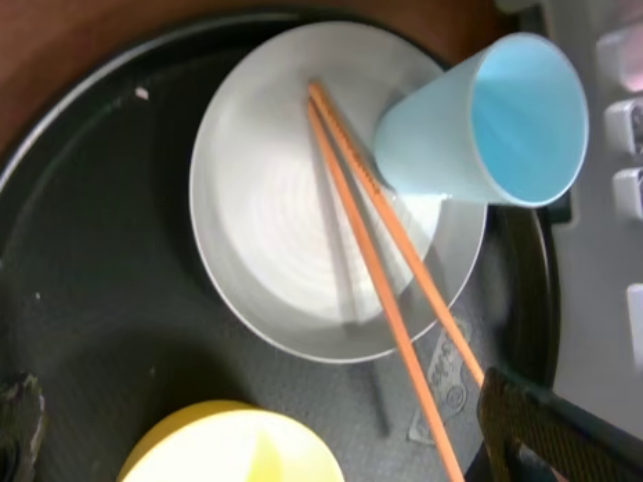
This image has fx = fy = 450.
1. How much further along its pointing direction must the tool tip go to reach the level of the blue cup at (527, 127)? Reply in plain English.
I'd say 15.5 centimeters.
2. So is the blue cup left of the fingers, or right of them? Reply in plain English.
Confirmed: right.
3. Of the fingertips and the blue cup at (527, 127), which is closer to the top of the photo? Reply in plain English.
The blue cup at (527, 127) is closer to the top edge than the fingertips.
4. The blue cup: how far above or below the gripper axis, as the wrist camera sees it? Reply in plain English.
You need 2.2 centimeters up.
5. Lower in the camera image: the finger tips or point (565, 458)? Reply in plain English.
In the camera image, point (565, 458) appears lower than the finger tips.
